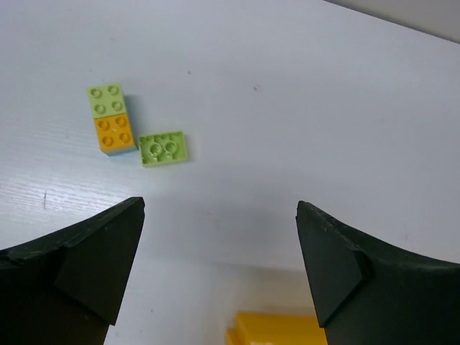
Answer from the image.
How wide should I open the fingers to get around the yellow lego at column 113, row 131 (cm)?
3.1 centimeters.

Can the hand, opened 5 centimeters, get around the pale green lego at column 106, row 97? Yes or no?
Yes.

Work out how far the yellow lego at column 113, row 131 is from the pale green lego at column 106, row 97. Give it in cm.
3.4 centimeters.

